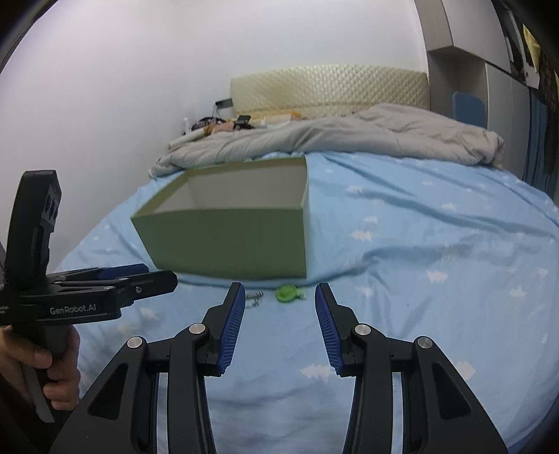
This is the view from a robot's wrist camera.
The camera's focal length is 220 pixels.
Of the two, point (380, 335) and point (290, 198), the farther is point (290, 198).
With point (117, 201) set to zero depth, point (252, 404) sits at -0.919 m.
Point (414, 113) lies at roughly 0.855 m from the camera.
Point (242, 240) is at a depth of 0.244 m.
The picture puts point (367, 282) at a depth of 0.245 m.
